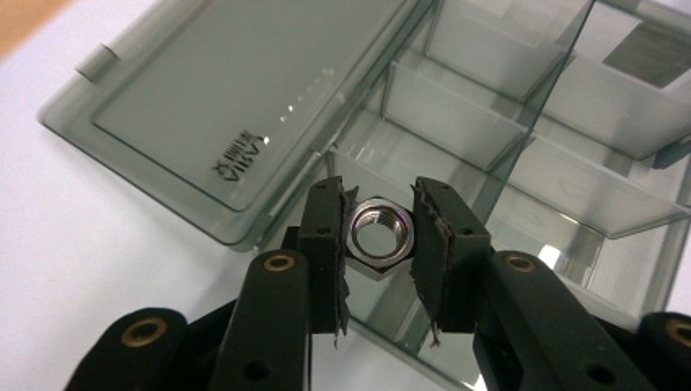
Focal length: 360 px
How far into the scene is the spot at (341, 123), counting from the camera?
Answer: From the lens, the spot at (341, 123) is about 0.146 m away.
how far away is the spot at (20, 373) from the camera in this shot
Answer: From the lens, the spot at (20, 373) is about 0.146 m away.
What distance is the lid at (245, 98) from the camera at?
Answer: The lid at (245, 98) is at a depth of 0.189 m.
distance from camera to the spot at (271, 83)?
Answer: The distance between the lens and the spot at (271, 83) is 0.192 m.
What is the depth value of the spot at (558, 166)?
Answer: The spot at (558, 166) has a depth from the camera of 0.149 m.
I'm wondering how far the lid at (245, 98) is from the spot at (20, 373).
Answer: The direct distance between the spot at (20, 373) and the lid at (245, 98) works out to 0.156 m.
